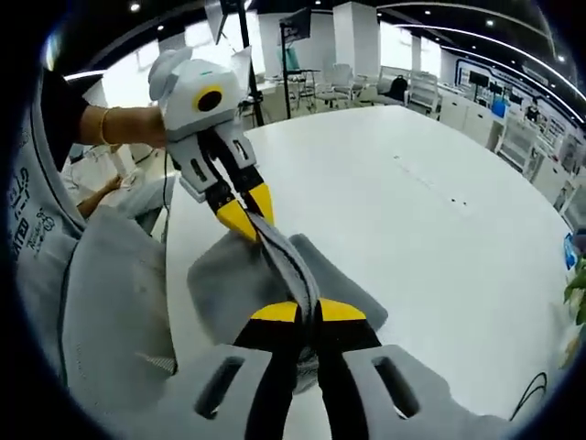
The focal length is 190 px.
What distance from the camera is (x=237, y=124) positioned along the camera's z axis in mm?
190

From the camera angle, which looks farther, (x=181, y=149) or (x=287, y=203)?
(x=287, y=203)

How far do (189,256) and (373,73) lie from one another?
4.96 meters

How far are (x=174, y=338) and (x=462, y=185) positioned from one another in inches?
26.88

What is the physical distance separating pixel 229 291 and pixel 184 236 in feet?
0.59

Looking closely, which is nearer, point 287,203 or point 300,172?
point 287,203

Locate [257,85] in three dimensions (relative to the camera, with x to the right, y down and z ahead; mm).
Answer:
(-638, -1827, 2277)

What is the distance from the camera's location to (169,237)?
1.111 ft

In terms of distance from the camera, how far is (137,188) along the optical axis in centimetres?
79.2

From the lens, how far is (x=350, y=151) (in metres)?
0.51

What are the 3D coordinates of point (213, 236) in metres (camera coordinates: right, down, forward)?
(-0.164, 0.042, 0.332)

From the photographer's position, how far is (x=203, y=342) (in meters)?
0.20

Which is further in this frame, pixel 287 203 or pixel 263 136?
pixel 263 136

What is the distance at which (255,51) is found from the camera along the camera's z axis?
10.509 feet

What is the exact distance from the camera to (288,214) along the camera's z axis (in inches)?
13.90

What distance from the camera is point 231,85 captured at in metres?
0.13

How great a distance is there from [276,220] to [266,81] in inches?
128.70
